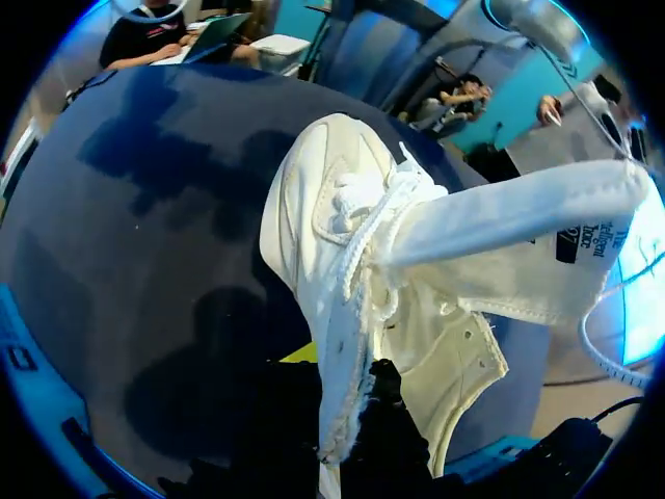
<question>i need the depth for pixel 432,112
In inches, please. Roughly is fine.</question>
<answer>57</answer>
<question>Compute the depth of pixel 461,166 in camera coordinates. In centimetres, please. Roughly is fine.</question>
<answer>42</answer>
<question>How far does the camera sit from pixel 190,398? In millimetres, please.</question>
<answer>150</answer>
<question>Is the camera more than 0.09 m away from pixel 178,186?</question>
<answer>yep</answer>
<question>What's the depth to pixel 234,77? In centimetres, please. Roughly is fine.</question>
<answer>30</answer>
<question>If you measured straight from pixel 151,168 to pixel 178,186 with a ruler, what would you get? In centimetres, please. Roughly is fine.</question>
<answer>6</answer>
